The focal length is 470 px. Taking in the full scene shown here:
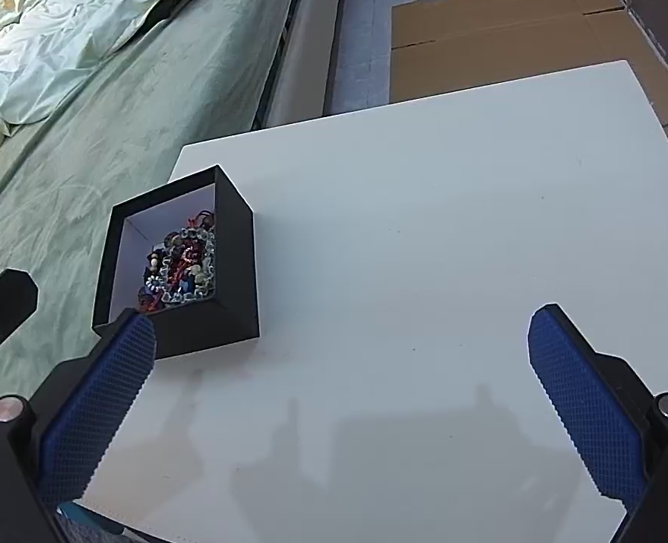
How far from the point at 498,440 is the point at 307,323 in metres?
0.146

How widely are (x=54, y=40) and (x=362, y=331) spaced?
98.2cm

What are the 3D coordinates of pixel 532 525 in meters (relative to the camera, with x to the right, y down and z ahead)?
(0.099, 0.137, 0.201)

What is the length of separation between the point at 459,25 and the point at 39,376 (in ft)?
4.116

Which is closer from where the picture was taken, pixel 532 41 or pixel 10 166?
pixel 10 166

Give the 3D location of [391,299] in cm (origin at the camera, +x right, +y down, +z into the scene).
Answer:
(3.7, 1.8, 30.2)

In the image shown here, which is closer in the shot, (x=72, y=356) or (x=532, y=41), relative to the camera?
(x=72, y=356)

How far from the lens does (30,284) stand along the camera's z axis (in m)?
0.148

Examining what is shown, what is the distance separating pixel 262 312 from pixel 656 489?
0.974 feet

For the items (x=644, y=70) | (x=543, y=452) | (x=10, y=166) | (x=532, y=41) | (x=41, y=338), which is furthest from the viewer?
(x=532, y=41)

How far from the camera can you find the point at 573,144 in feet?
0.985

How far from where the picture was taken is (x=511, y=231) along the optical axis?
0.955ft

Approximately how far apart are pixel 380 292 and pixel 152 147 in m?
0.347

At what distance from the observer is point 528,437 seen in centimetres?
22.6

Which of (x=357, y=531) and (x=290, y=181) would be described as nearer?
(x=357, y=531)

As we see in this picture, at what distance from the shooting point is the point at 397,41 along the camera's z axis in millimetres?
1190

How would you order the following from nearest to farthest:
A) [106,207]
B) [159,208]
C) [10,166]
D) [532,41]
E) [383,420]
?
[383,420], [159,208], [106,207], [10,166], [532,41]

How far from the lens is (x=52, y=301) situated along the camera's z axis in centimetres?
42.4

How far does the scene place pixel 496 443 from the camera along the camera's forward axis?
232mm

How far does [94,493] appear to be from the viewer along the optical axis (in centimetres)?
29.2

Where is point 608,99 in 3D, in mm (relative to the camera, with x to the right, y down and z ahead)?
(217, -125, 303)

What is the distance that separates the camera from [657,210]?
0.250 meters

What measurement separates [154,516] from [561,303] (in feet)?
0.964
